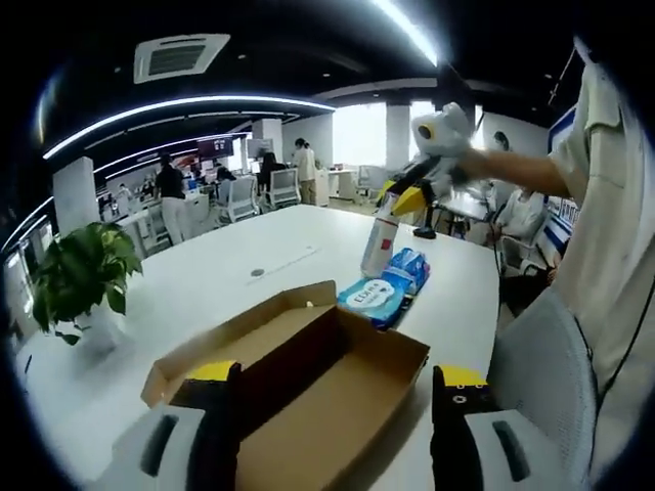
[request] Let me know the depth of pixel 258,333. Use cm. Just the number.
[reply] 34.8
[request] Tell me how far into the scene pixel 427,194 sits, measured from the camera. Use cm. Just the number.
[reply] 25.6
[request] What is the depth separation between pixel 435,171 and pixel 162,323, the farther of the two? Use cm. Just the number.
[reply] 11.9
